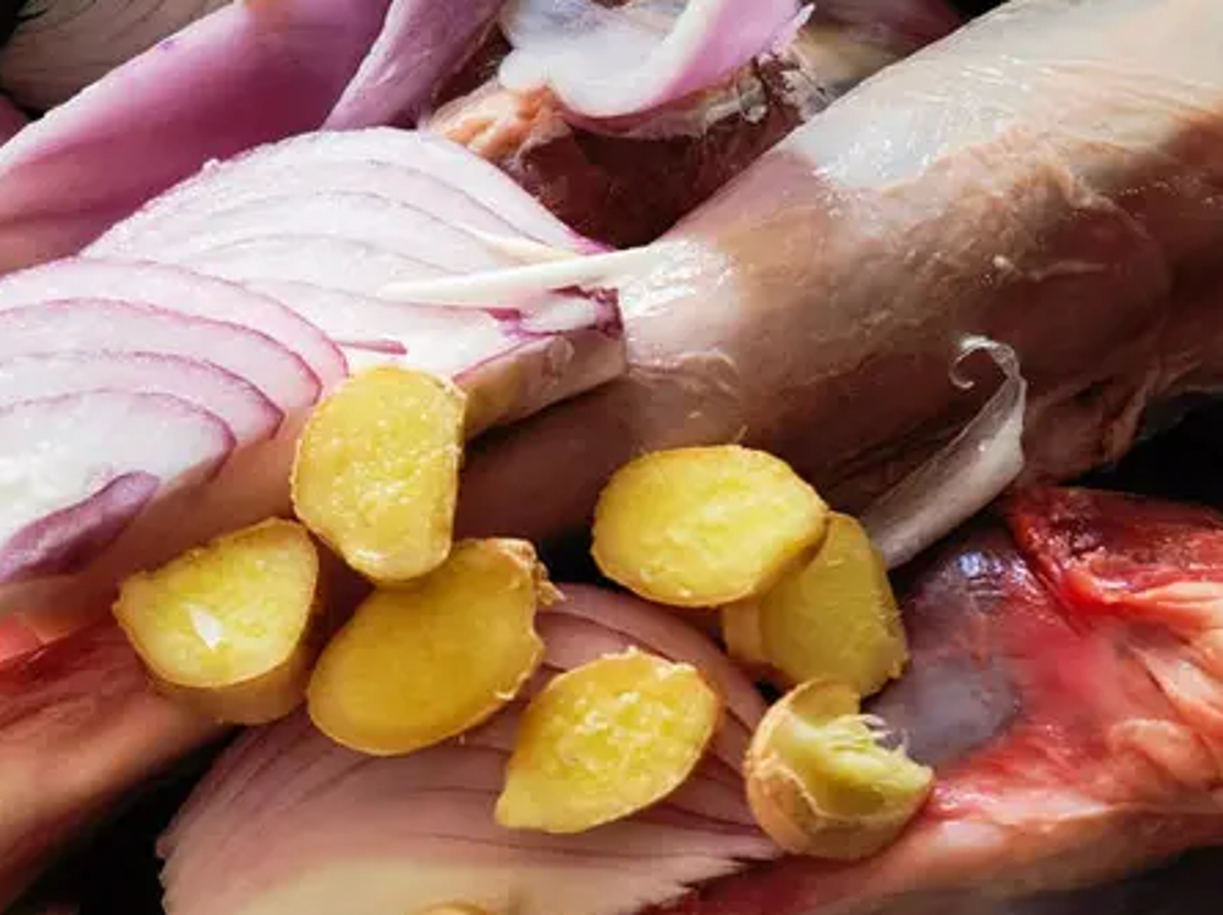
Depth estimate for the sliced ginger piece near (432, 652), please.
0.279 m.
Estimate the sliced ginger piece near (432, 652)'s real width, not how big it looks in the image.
0.019 m.
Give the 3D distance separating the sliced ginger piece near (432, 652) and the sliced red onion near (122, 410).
0.044 m.
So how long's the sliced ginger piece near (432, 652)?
0.030 m.
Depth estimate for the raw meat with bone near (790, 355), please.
0.304 m.
